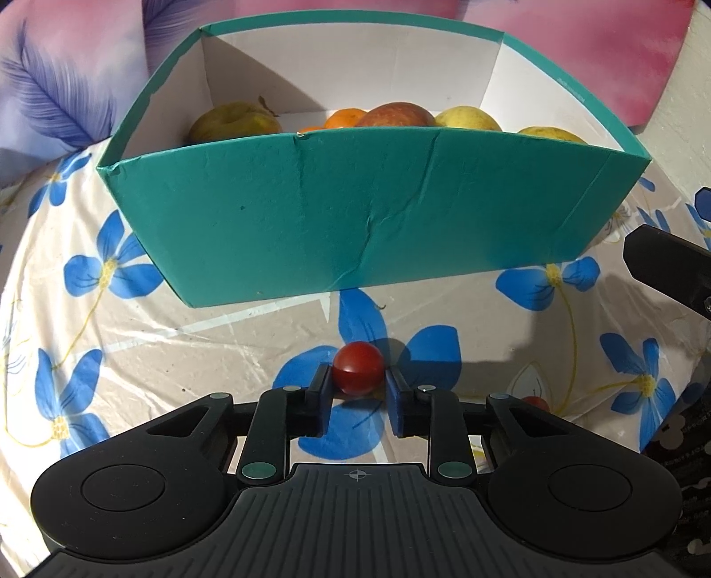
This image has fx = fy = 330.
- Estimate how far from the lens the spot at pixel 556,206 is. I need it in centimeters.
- around 15.3 cm
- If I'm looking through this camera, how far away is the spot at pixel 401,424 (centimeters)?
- around 10.2 cm
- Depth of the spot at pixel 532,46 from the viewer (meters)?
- around 0.337 m
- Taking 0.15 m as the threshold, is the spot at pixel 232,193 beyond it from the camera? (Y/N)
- N
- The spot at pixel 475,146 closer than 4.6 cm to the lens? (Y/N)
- N
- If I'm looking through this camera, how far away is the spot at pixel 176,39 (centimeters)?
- around 25.3 cm
